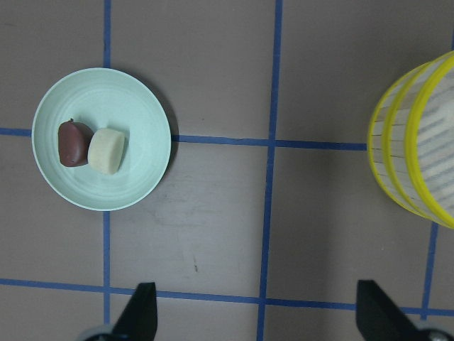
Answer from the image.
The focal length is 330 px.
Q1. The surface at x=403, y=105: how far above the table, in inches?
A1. 3.8 in

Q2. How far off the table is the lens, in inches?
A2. 18.7 in

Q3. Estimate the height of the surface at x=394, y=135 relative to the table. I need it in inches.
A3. 3.5 in

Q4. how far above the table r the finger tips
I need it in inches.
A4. 12.7 in

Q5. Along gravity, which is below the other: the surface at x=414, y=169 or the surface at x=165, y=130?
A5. the surface at x=165, y=130

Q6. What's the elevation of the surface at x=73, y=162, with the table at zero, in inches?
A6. 1.6 in

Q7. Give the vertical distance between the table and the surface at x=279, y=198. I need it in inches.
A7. 0.0 in

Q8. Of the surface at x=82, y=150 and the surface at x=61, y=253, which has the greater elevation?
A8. the surface at x=82, y=150

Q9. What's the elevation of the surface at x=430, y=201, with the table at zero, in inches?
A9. 4.9 in

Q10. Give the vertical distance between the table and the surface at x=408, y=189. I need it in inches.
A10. 4.2 in

